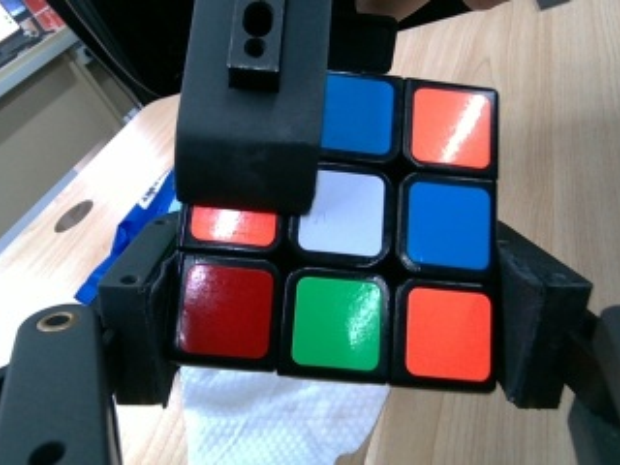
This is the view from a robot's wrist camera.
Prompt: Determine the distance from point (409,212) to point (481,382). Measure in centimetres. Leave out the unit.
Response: 3.3

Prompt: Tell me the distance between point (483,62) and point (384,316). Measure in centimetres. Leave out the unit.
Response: 31.3

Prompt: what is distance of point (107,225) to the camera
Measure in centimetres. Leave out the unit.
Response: 38.4

